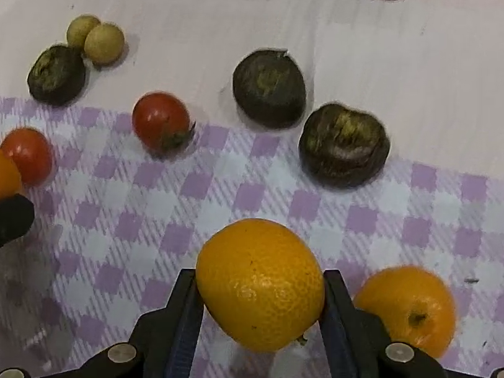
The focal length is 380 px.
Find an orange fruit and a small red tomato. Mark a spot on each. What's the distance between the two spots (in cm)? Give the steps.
Orange fruit: pixel (260, 281), depth: about 9.5 cm
Small red tomato: pixel (25, 146), depth: about 17.0 cm
Offset across the image: about 12.8 cm
Depth offset = 17.0 - 9.5 = 7.5 cm
Distance = sqrt(offset across the image^2 + depth offset^2) = sqrt(12.8^2 + 7.5^2) = 14.8 cm
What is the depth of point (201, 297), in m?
0.108
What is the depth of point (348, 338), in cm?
8.2
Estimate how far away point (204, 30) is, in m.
0.214
